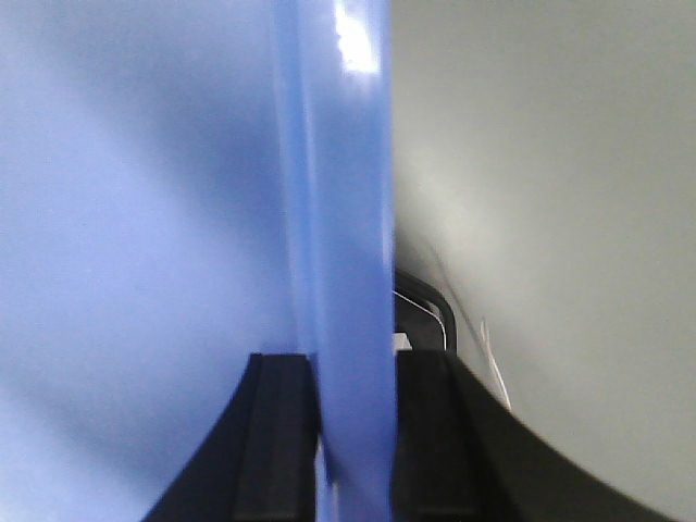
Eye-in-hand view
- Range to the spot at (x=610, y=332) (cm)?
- 96.3cm.
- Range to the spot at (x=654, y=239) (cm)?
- 99.3cm.
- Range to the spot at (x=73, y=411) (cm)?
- 16.1cm.
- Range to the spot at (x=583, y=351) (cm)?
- 97.7cm.
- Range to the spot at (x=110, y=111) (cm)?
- 13.9cm.
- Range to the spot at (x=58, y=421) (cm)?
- 16.2cm.
